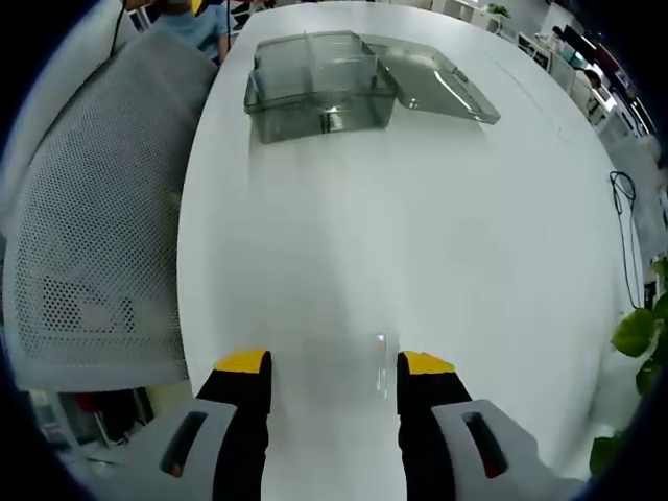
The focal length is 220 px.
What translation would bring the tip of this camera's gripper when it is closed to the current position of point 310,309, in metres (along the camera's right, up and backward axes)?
(-0.019, 0.029, -0.005)

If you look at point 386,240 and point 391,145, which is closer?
point 386,240

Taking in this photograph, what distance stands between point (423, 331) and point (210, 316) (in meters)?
0.141

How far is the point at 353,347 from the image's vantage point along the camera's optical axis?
12.5 cm

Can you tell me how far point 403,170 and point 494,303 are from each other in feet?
0.399

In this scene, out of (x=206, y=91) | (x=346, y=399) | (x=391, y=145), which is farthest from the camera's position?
(x=206, y=91)

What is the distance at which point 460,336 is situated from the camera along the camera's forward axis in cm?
12.4

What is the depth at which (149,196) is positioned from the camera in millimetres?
138

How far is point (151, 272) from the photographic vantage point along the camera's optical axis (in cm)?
12.4

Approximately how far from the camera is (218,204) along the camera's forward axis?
0.151 metres

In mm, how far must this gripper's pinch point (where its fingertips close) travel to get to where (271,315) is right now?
50

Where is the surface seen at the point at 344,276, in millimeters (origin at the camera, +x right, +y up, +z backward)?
(6, -13, -136)

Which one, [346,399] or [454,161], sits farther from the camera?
[454,161]

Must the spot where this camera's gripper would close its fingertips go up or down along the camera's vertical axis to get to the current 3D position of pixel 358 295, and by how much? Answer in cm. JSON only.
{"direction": "up", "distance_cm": 3.7}

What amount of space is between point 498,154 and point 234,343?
285mm

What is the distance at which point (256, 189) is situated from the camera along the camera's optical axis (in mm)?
153

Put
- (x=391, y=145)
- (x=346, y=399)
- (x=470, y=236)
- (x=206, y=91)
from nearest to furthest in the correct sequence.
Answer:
(x=346, y=399)
(x=470, y=236)
(x=391, y=145)
(x=206, y=91)

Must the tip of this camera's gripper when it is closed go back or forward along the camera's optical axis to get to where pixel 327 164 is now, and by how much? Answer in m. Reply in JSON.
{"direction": "forward", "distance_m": 0.031}

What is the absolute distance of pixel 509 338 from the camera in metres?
0.121

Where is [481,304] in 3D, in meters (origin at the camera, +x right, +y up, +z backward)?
(0.104, -0.035, -0.129)

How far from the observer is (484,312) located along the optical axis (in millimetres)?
127

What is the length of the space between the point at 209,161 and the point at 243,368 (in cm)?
17.3

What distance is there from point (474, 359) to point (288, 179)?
0.616 ft

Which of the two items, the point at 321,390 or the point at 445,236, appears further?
the point at 445,236

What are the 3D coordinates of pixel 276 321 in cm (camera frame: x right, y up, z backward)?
(-3.6, -4.1, -12.9)

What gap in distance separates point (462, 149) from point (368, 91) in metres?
0.104

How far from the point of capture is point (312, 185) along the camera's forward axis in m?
0.152
